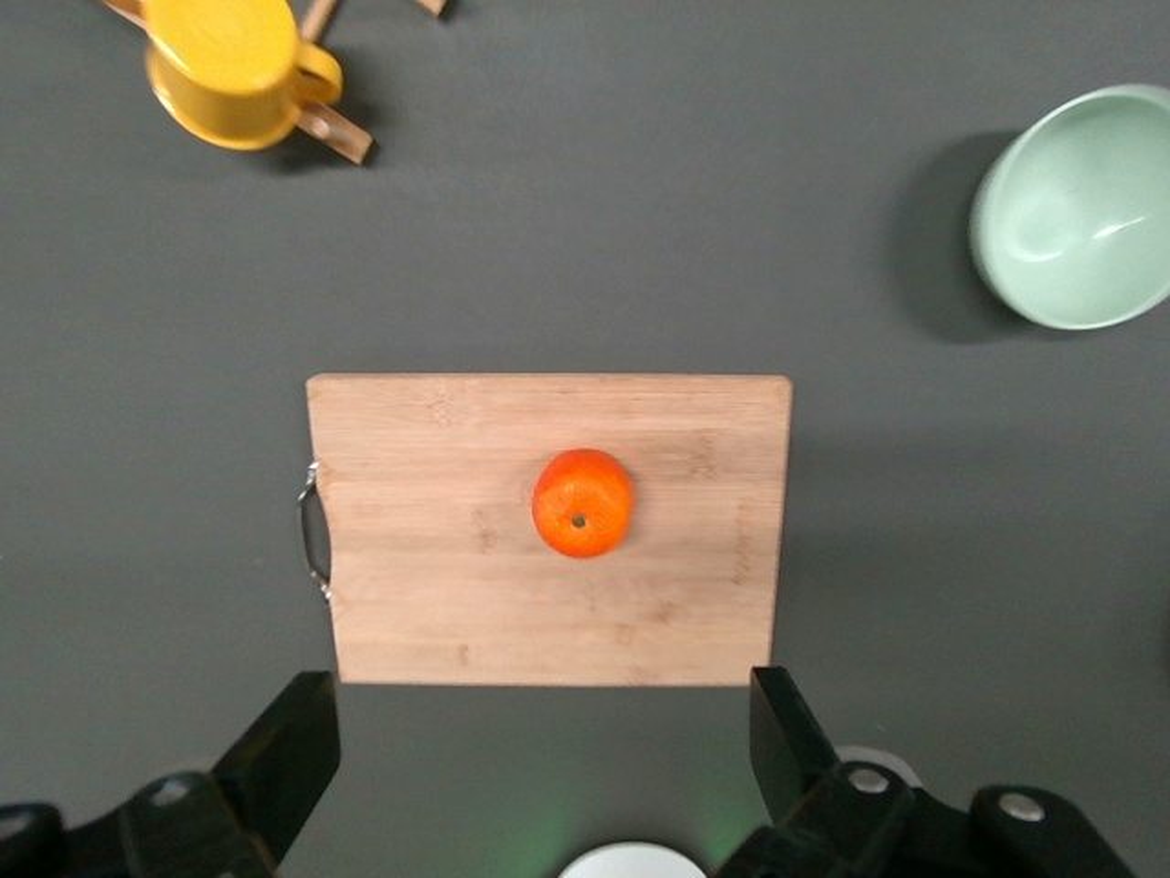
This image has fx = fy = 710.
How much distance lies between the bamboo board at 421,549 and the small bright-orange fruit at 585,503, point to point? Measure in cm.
14.5 centimetres
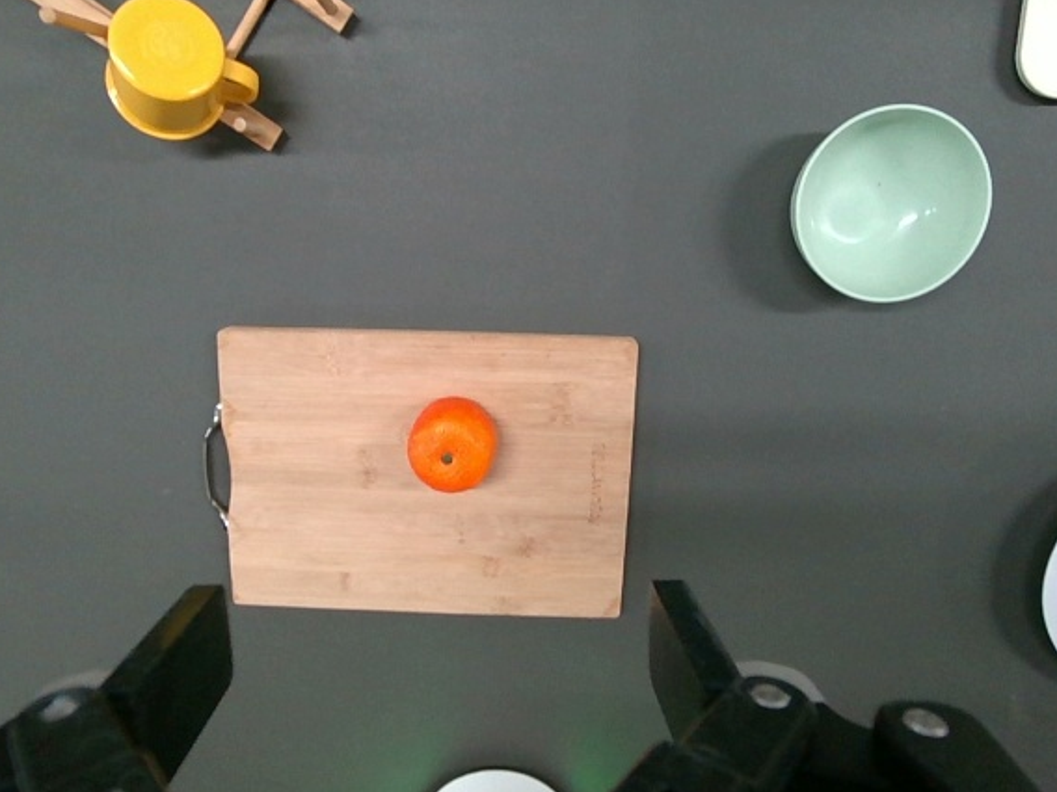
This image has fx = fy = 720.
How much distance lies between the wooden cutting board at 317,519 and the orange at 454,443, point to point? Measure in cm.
15.8 centimetres
